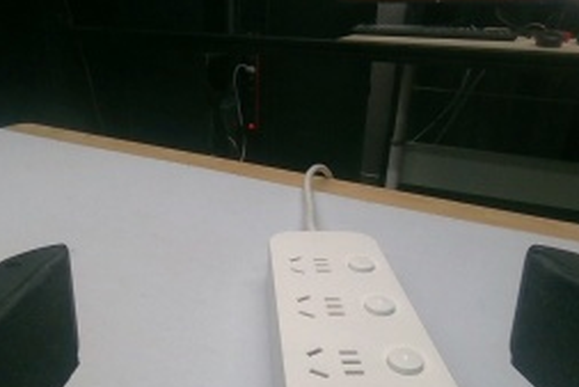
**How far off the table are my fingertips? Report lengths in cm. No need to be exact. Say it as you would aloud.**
eleven centimetres

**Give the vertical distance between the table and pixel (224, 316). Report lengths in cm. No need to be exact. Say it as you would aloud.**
zero centimetres

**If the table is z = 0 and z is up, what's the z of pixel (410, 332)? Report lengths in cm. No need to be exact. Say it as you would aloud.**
three centimetres

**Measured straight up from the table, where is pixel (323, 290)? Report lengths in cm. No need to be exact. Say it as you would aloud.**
three centimetres

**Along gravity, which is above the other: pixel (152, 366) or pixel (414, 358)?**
pixel (414, 358)

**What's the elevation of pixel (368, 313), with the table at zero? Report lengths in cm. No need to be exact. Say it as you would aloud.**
three centimetres

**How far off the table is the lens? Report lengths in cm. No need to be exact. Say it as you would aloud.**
seventeen centimetres

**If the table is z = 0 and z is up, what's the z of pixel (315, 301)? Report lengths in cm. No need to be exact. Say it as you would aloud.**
three centimetres

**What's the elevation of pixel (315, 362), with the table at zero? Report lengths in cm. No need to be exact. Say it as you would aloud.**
three centimetres

